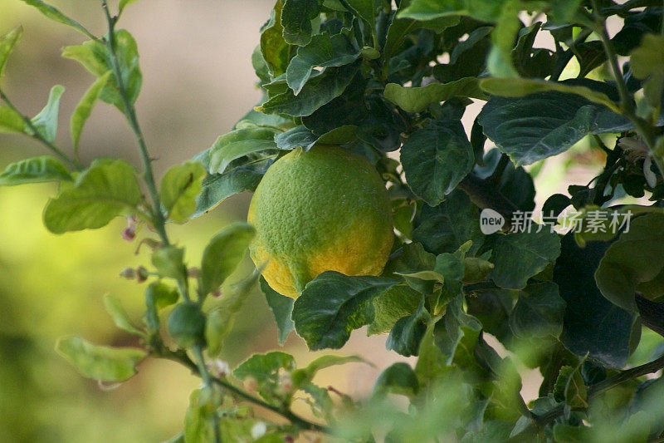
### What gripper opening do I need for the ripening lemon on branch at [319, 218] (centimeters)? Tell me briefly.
Just about 7.3 centimeters.

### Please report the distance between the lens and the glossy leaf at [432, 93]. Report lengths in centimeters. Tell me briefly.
55.8 centimeters.

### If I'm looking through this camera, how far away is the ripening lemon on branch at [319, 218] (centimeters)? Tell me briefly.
56.2 centimeters or so.

